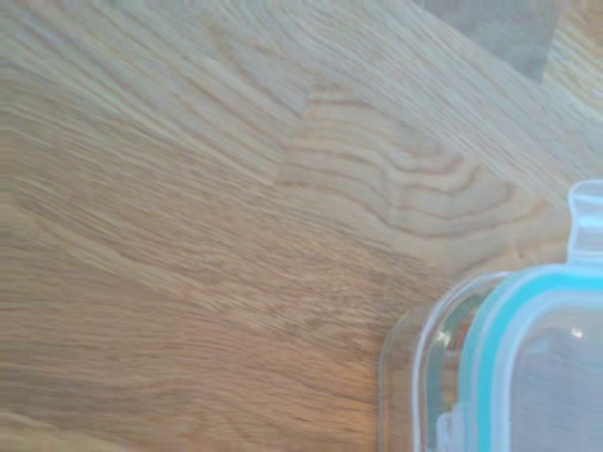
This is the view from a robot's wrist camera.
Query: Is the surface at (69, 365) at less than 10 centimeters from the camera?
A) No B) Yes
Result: A
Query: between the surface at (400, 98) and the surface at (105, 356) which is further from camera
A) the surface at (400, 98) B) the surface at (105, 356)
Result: A
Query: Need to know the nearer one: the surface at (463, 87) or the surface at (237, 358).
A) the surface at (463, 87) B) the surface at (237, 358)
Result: B
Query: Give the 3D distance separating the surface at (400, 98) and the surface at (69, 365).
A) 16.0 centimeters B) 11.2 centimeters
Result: A
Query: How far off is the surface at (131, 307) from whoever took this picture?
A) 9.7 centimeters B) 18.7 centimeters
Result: B
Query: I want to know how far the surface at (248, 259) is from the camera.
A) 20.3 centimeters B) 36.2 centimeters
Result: A
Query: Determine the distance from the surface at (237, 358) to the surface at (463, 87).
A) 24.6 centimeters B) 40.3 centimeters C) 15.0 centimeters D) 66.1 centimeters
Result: C
